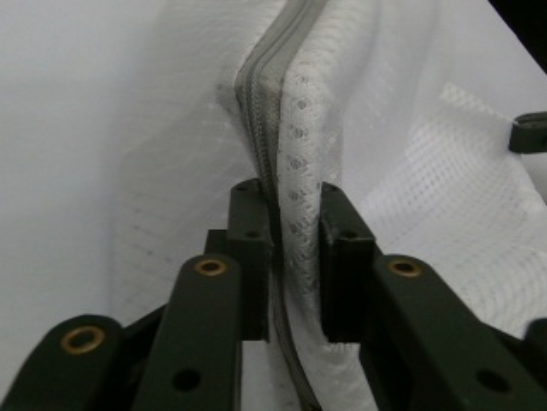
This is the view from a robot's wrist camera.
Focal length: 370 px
| the surface at 284,168 depth estimate | 9cm |
| measured depth of the surface at 26,156 | 15cm |
| the grey zipper at 269,112 distance to camera | 10cm |
| distance camera to the surface at 515,57 | 50cm |
| excess range of the surface at 188,228 relative to the surface at 93,382 | 11cm |
